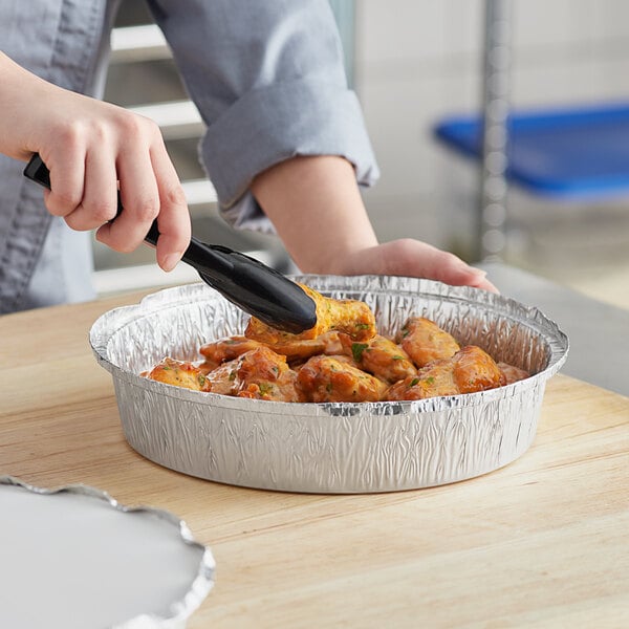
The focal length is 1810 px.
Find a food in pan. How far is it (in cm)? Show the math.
Pixel: (338, 362)
Opposite edges: (143, 374), (523, 371)
Size in pixels = √((523 − 143)² + (374 − 371)²) = 380 px
Real size ≈ 18.5 cm
Depth = focal length × real size ÷ size in pixels = 1810 × 18.5 ÷ 380 = 88.1 cm
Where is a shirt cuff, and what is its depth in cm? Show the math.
Pixel: (282, 139)
Opposite edges: (209, 173), (360, 106)
Size in pixels = √((360 − 209)² + (173 − 106)²) = 165 px
Real size ≈ 10.0 cm
Depth = focal length × real size ÷ size in pixels = 1810 × 10.0 ÷ 165 = 109.7 cm
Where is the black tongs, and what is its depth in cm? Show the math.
Pixel: (232, 275)
Opposite edges: (28, 164), (316, 321)
Size in pixels = √((316 − 28)² + (321 − 164)²) = 328 px
Real size ≈ 15.6 cm
Depth = focal length × real size ÷ size in pixels = 1810 × 15.6 ÷ 328 = 86.1 cm
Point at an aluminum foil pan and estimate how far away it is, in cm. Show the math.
Pixel: (329, 427)
Opposite edges: (120, 393), (543, 393)
Size in pixels = 543 − 120 = 423 px
Real size ≈ 19.3 cm
Depth = focal length × real size ÷ size in pixels = 1810 × 19.3 ÷ 423 = 82.6 cm
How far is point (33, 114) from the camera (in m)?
0.842
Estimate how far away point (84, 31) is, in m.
1.117
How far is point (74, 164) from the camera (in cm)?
82.7
